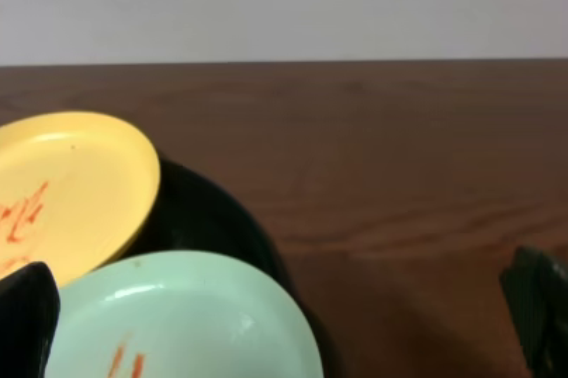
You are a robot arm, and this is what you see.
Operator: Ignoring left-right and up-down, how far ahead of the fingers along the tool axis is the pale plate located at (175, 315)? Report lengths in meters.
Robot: It's 0.120 meters.
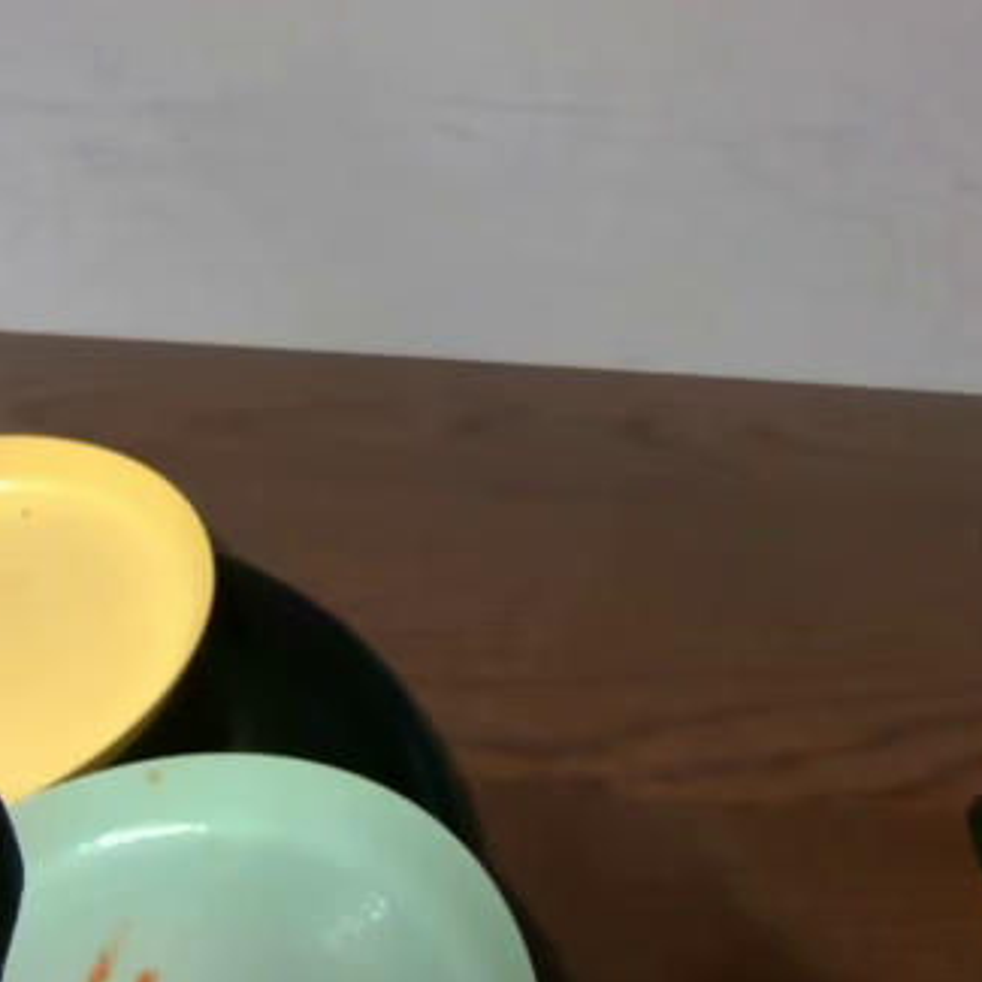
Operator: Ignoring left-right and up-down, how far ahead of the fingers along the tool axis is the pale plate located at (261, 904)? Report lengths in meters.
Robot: It's 0.116 meters.
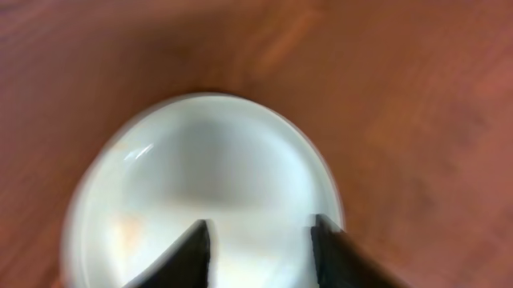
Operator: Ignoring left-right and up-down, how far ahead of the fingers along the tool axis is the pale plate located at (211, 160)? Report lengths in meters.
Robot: It's 0.124 meters.
